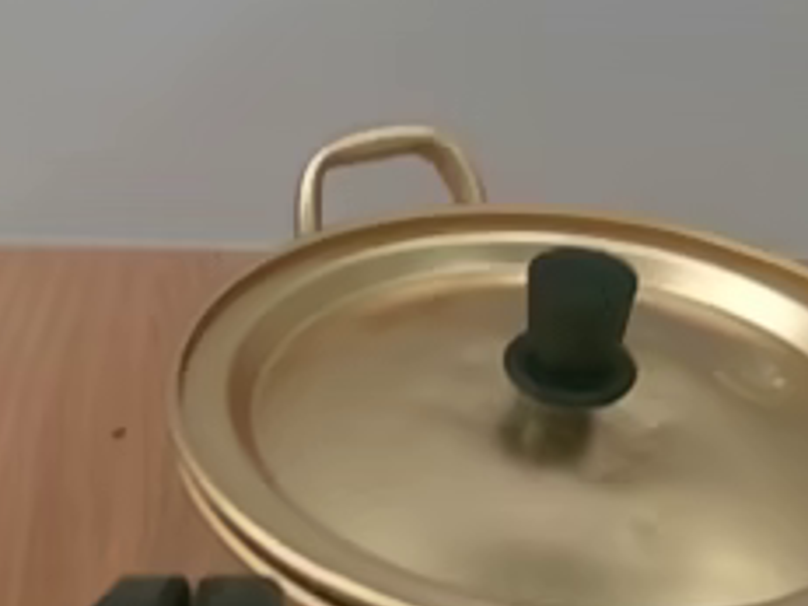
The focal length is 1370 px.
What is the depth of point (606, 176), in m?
0.490
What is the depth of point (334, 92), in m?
0.471
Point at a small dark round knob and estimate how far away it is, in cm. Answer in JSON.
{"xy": [568, 359], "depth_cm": 27.9}
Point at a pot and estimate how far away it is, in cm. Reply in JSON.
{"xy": [606, 499], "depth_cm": 25.6}
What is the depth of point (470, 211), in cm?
36.0
